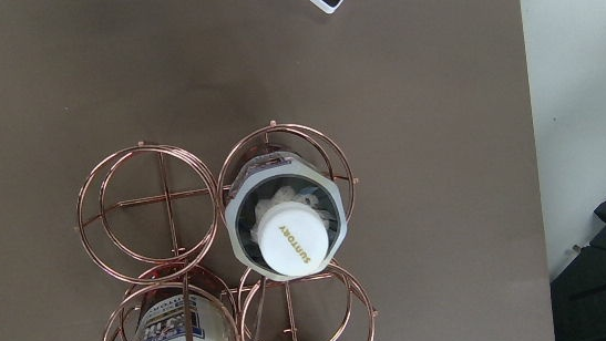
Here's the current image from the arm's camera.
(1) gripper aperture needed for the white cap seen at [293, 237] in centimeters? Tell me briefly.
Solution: Around 3.2 cm, I'd say.
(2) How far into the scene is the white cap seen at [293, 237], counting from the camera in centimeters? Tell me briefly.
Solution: That's 23.6 cm.
